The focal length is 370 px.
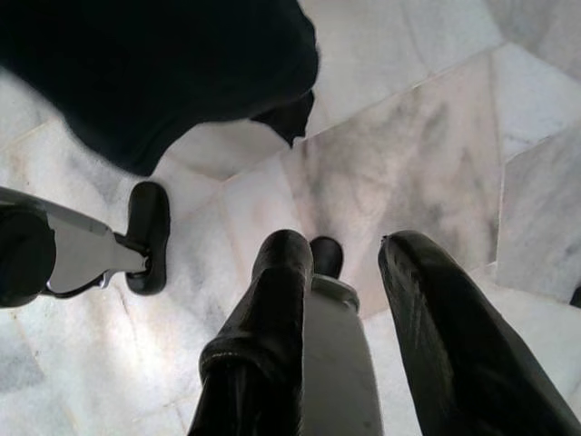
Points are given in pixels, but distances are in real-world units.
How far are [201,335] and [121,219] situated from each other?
248 mm

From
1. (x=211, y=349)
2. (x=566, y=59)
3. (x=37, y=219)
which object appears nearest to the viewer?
(x=211, y=349)

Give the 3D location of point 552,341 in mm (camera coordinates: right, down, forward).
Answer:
(430, 210, 604)

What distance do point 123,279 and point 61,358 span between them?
0.189 meters

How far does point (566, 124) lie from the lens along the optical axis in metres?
0.600

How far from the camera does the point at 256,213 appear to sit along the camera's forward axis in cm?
63.0

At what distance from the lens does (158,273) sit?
61.3 cm

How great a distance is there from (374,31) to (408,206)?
30.2cm

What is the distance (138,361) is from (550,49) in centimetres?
88.1

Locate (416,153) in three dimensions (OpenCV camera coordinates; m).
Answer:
(0.208, -0.101, 0.614)

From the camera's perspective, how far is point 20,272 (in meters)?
0.305

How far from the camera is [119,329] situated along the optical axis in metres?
0.652

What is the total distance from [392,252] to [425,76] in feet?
1.993

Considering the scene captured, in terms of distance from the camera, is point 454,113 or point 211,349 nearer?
point 211,349

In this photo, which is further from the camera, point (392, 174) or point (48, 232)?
point (392, 174)

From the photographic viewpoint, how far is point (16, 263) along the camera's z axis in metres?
0.300

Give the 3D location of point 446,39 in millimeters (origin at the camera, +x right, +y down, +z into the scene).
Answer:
(259, -292, 614)

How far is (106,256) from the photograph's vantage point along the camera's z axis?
0.470 metres

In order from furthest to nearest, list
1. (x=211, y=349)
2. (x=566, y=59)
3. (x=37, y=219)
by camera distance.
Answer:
(x=566, y=59)
(x=37, y=219)
(x=211, y=349)

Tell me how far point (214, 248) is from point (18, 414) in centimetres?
48.7

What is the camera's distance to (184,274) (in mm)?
641

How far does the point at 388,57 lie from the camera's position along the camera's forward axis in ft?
2.031

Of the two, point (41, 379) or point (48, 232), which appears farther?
point (41, 379)
